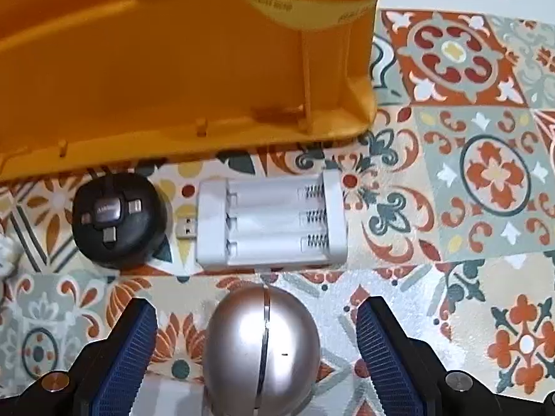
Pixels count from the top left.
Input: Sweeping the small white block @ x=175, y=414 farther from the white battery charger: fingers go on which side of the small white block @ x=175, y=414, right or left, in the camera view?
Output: right
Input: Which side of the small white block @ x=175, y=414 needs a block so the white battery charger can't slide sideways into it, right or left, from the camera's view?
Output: right
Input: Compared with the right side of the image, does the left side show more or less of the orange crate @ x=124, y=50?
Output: more
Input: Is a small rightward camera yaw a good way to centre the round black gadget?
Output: no
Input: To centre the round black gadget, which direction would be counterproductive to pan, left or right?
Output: right
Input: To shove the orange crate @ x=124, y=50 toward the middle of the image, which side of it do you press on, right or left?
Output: left
